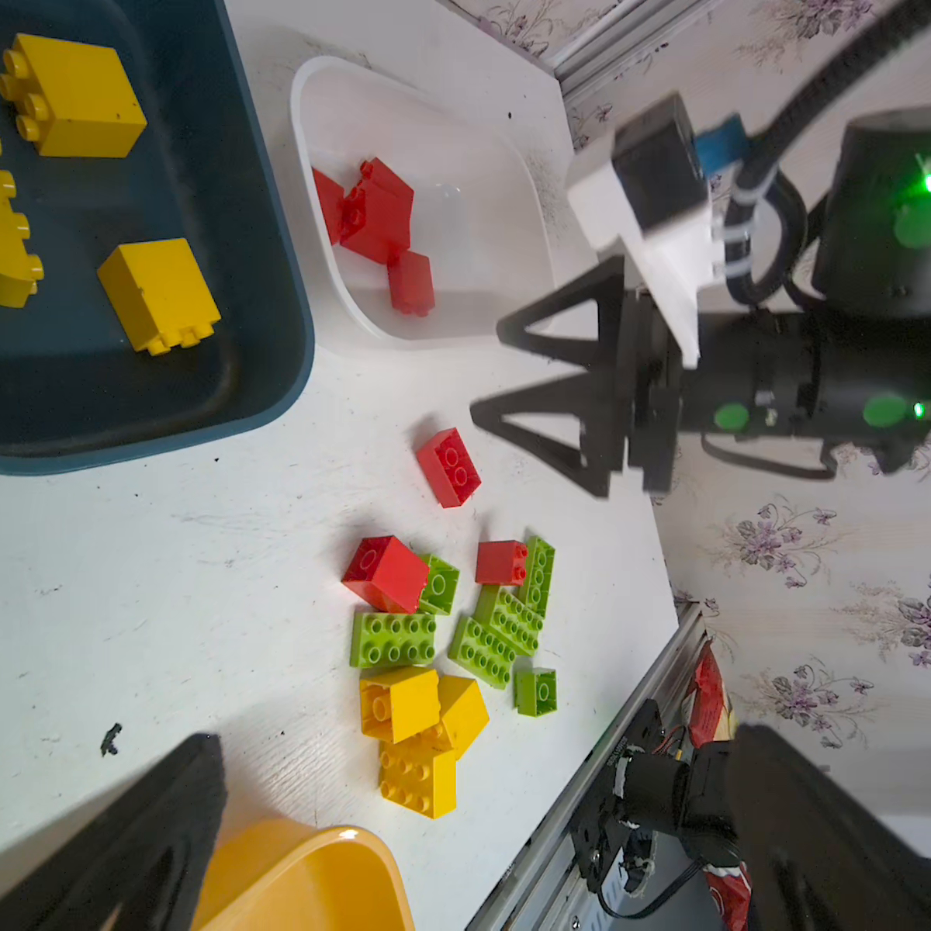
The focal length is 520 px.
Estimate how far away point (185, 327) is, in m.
0.249
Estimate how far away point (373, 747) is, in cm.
33.4
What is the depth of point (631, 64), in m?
0.690
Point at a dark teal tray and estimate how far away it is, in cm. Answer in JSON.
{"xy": [23, 392], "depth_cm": 22.5}
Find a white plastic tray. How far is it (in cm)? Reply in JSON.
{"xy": [360, 118], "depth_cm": 35.5}
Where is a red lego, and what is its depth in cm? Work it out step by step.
Pixel: (385, 576)
Endpoints: (353, 557), (422, 592)
Span in the image = sqrt((422 - 353)^2 + (592 - 557)^2) = 77 px
Physical span ≈ 4.9 cm
Depth = focal length * physical span / span in the image = 520 * 4.9 / 77 = 33.1 cm
